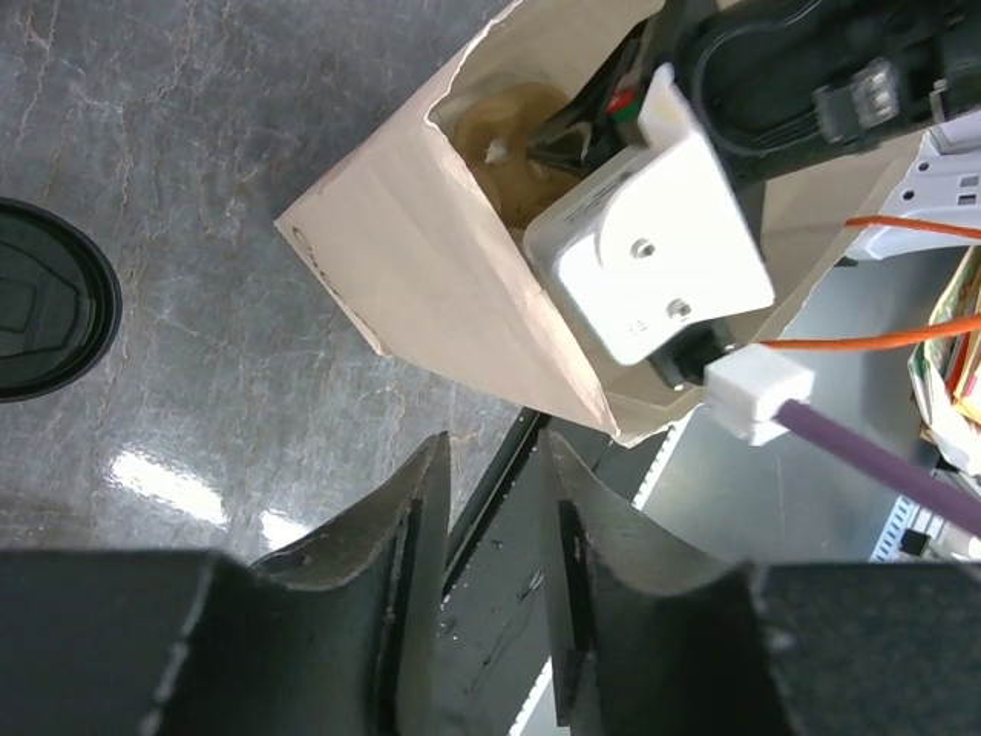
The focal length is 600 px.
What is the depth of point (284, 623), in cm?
4.5
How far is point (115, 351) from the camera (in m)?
0.35
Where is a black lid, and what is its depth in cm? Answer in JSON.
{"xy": [45, 301], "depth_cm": 25.2}
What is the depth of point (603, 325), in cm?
14.4
